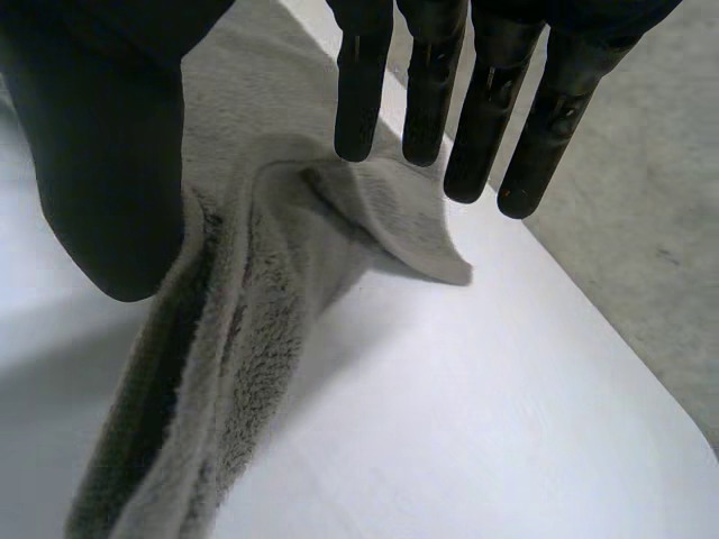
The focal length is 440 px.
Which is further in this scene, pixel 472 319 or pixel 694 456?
pixel 694 456

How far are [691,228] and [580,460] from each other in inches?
14.32

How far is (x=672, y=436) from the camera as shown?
0.50 m

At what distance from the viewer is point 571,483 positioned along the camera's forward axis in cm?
32.0

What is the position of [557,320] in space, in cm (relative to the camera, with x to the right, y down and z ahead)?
(22.4, 6.1, 48.9)

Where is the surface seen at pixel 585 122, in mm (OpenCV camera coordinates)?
(297, -184, 566)

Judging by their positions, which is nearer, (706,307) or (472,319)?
(472,319)

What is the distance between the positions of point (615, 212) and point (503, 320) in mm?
290

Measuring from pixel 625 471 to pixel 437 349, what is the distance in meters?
0.22

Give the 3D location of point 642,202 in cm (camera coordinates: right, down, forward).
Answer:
(36.4, -8.0, 55.7)

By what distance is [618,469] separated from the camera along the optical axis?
0.37m

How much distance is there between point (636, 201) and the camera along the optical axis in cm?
56.0

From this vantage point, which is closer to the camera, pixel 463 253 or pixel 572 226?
pixel 463 253

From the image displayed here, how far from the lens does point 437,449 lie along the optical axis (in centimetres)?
26.3

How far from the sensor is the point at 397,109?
59.2 centimetres

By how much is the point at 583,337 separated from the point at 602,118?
0.28 meters

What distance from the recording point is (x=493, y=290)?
43.1 centimetres

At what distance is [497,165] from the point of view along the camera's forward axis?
2.073 ft

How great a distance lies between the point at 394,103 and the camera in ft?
1.99

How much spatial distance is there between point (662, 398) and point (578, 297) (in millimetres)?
162

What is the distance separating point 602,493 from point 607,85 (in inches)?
18.37
